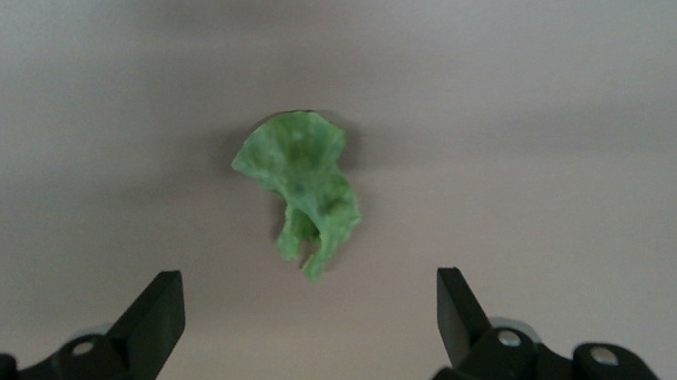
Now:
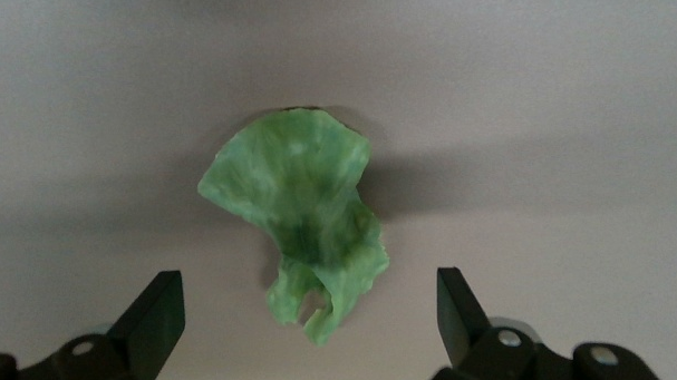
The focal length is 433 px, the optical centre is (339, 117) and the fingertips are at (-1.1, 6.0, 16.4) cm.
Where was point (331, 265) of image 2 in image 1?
[320, 212]
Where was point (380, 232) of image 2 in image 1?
[354, 195]
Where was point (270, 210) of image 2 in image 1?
[280, 174]
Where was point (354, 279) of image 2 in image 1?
[336, 224]
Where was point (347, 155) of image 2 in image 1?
[330, 141]
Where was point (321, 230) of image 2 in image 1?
[313, 189]
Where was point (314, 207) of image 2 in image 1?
[308, 173]
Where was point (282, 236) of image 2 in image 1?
[288, 191]
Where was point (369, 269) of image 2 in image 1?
[347, 220]
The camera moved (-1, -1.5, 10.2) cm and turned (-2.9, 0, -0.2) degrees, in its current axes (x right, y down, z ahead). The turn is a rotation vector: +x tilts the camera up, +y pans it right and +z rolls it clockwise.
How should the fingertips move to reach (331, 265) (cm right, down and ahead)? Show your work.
In image 1: (320, 212)
Lens distortion: small
Corrected for the turn = (320, 212) rotated by (2.9, 0, 0.2) degrees = (320, 189)
Shift in y = 189 - 265 = -76 px
Pixels from centre = 189 - 117 = 72 px
Depth = (focal length * move down - pixels from centre * move ahead) / shift = (433 * (-1.5) - 72 * 10.2) / (-76) = (-649.5 - 734.4) / (-76) = -1383.9 / (-76) = 18.2 cm
Right of the camera = (x - centre x) * depth / focal length = (331 - 339) * 18.2 / 433 = -0.3 cm
Down from the camera = (y - centre y) * depth / focal length = (265 - 117) * 18.2 / 433 = 6.2 cm
From the fingertips = (right, down, depth) - fingertips = (-0.3, 6.2, 18.2) - (-1.1, 6.0, 16.4) = (0.8, 0.2, 1.8) cm
Between the fingers? no
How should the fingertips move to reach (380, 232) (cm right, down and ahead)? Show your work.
In image 1: (354, 195)
Lens distortion: small
Corrected for the turn = (354, 195) rotated by (2.9, 0, 0.2) degrees = (354, 173)
Shift in y = 173 - 232 = -59 px
Pixels from centre = 173 - 117 = 56 px
Depth = (focal length * move down - pixels from centre * move ahead) / shift = (433 * (-1.5) - 56 * 10.2) / (-59) = (-649.5 - 571.2) / (-59) = -1220.7 / (-59) = 20.7 cm
Right of the camera = (x - centre x) * depth / focal length = (380 - 339) * 20.7 / 433 = 2.0 cm
Down from the camera = (y - centre y) * depth / focal length = (232 - 117) * 20.7 / 433 = 5.5 cm
From the fingertips = (right, down, depth) - fingertips = (2.0, 5.5, 20.7) - (-1.1, 6.0, 16.4) = (3.1, -0.5, 4.3) cm
Between the fingers? no
